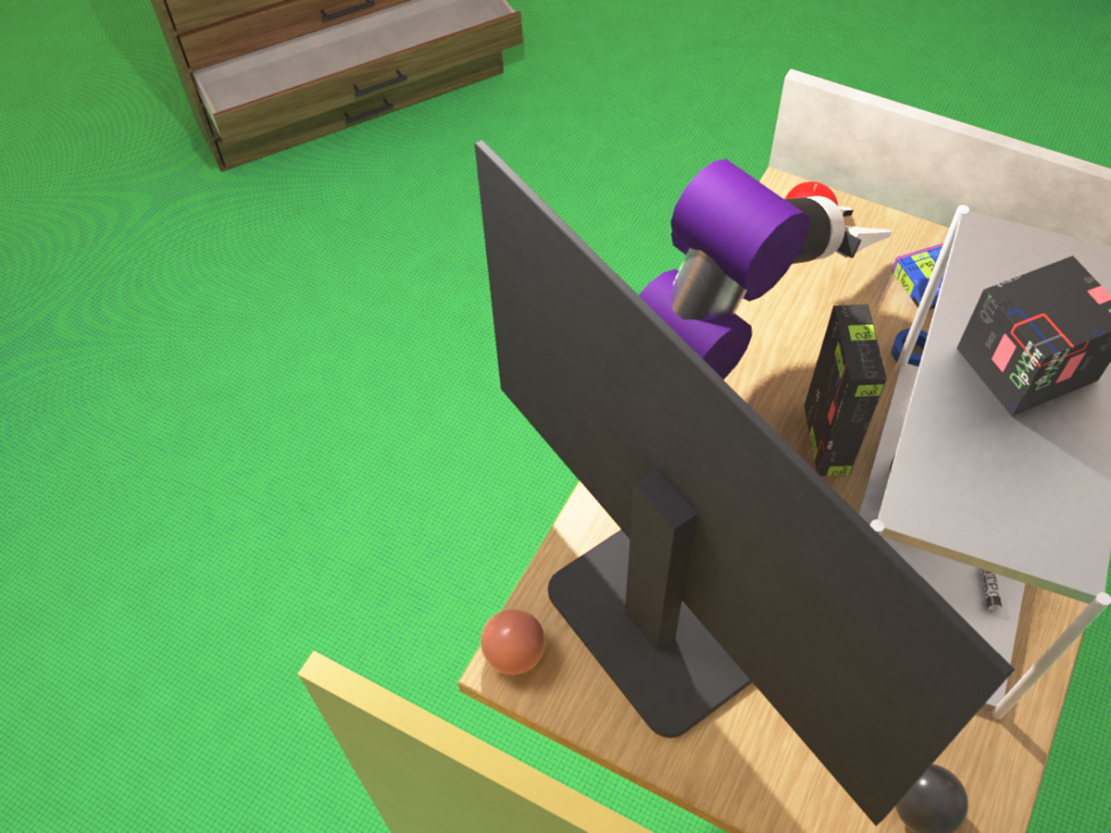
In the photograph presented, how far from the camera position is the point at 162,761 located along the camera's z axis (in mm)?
1985

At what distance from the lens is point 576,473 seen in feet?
3.83

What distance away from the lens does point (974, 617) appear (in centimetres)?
116.6

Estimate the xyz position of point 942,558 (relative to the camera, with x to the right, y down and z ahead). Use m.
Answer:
(0.421, 0.155, 1.205)

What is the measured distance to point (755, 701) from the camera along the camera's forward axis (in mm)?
1137

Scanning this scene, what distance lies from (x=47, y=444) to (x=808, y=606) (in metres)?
1.99

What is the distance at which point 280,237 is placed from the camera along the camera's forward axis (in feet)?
8.83

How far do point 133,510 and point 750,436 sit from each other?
5.911 feet

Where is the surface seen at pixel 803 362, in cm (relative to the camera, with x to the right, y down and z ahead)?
(30.8, -6.7, 137.6)

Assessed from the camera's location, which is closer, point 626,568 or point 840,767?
point 840,767

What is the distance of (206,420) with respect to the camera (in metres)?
2.40

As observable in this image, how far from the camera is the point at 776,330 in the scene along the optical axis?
1405mm

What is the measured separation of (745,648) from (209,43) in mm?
2084

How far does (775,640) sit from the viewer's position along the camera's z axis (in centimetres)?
94.5

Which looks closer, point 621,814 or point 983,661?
point 983,661

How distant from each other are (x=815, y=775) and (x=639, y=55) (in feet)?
7.77

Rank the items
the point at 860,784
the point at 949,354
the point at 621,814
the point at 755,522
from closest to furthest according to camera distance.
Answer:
the point at 755,522 < the point at 860,784 < the point at 949,354 < the point at 621,814
